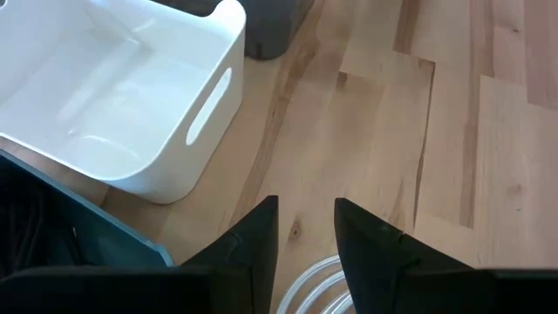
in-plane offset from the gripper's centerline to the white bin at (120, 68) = Left 15.6 centimetres and up 4.6 centimetres.
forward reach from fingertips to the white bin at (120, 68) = 17.0 centimetres.
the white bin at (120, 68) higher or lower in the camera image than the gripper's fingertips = Higher.
